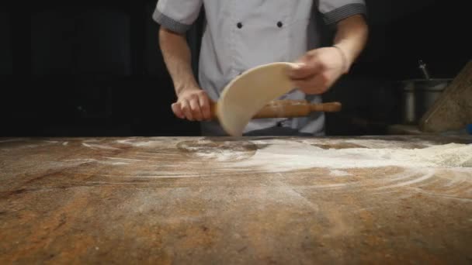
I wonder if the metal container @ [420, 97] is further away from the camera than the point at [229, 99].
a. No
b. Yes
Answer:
b
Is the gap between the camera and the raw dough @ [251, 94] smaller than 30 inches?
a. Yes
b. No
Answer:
b
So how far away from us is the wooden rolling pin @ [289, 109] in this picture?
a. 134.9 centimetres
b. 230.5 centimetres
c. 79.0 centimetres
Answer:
a
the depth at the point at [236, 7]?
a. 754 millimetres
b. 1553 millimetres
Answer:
b
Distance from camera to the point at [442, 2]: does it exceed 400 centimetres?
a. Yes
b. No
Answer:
b
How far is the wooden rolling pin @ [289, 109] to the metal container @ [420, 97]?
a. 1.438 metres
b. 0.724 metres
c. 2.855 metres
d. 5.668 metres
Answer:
b
